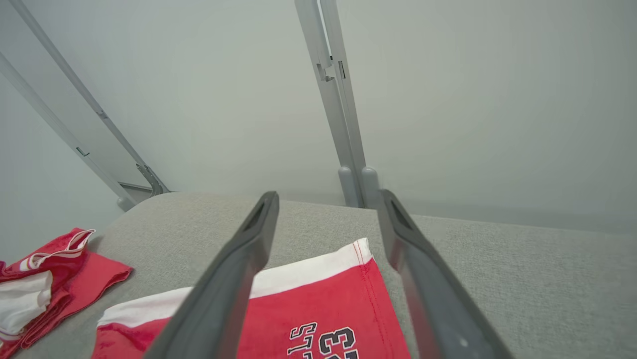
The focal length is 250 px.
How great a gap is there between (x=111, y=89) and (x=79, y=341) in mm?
892

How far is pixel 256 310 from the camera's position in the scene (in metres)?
0.26

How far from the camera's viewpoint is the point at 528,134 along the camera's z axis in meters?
0.43

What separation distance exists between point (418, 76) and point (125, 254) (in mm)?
602

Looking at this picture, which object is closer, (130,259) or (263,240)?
(263,240)

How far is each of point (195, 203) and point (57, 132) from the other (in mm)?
633

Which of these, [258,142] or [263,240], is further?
[258,142]

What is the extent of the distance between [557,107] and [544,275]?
316mm

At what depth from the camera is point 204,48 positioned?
0.60 meters

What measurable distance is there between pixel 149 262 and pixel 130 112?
2.611ft

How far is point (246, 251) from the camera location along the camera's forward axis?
0.260 feet

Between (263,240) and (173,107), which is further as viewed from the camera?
(173,107)

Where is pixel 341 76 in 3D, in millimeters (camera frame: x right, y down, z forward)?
(46, -210, 507)

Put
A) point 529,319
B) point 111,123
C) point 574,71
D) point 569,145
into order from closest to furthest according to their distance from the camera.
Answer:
1. point 529,319
2. point 574,71
3. point 569,145
4. point 111,123

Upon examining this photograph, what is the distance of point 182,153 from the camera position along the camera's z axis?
0.95 m

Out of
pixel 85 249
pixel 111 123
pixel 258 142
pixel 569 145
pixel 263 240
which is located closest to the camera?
pixel 263 240

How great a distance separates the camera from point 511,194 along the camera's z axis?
0.52 metres

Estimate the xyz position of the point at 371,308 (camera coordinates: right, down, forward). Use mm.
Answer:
(49, 121, 228)

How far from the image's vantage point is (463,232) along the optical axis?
291 millimetres

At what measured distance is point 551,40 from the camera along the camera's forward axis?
1.106ft

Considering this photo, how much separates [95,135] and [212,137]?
0.61 meters

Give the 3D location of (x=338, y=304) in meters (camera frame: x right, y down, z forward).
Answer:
(0.019, 0.124, 0.239)

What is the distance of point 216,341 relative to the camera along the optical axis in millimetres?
56
